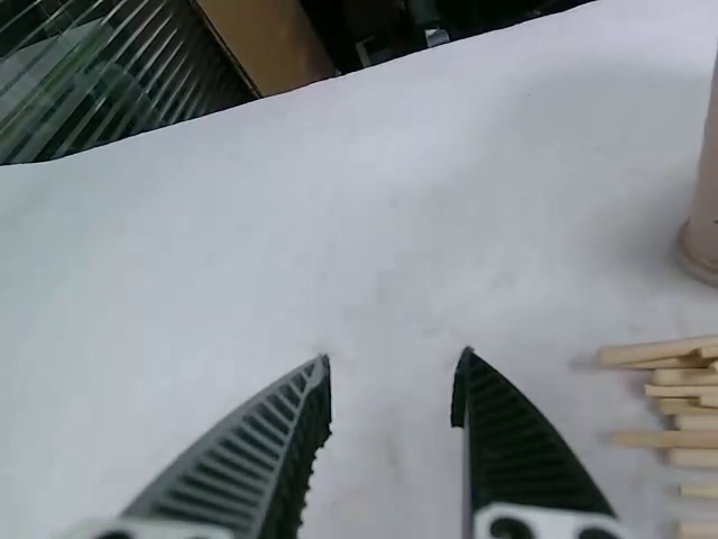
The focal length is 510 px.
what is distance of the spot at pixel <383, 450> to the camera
Roughly 19.8 centimetres.
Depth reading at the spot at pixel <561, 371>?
Roughly 18.9 centimetres.
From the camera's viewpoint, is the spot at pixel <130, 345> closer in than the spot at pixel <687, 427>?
No.
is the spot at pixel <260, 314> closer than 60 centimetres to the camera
Yes.
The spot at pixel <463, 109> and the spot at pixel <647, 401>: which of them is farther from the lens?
The spot at pixel <463, 109>.
